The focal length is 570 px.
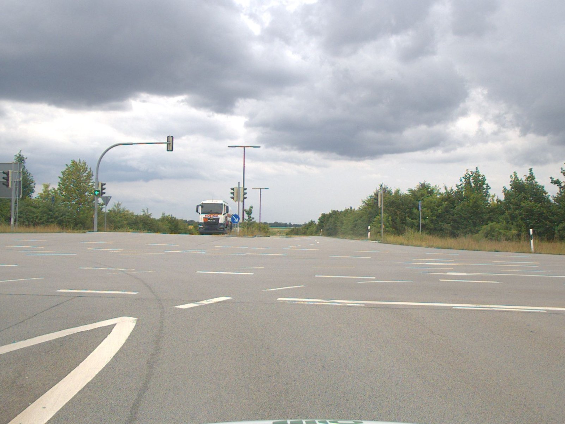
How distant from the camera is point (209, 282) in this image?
12.3 m

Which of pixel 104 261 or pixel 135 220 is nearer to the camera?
pixel 104 261

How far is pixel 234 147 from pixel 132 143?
835 cm

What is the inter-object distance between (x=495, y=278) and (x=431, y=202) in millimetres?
30410

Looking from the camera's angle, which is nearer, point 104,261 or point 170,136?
point 104,261

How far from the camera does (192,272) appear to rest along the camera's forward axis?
13.9 meters

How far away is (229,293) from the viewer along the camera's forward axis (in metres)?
10.6

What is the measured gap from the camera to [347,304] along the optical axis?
9.63 metres

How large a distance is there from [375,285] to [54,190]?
1536 inches

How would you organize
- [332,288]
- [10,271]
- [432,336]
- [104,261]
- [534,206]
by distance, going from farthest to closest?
[534,206] → [104,261] → [10,271] → [332,288] → [432,336]

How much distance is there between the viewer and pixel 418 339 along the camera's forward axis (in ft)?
23.8

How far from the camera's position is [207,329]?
24.4 ft

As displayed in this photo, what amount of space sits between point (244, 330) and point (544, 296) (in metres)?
6.74

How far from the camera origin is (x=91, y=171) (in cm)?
4632

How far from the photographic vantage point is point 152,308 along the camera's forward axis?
348 inches

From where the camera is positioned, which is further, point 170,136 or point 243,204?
point 243,204

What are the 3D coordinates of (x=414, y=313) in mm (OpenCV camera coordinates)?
(2062, 1513, 8879)

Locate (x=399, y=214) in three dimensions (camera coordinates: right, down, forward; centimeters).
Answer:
(916, 19, 4444)

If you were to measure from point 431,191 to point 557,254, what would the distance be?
22.0m

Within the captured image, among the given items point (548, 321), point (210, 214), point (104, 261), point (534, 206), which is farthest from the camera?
point (210, 214)

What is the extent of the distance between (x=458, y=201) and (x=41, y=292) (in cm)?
3790

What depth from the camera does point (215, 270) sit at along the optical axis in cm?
1451

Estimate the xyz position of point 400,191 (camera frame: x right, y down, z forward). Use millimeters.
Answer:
(9870, -1605, 47382)
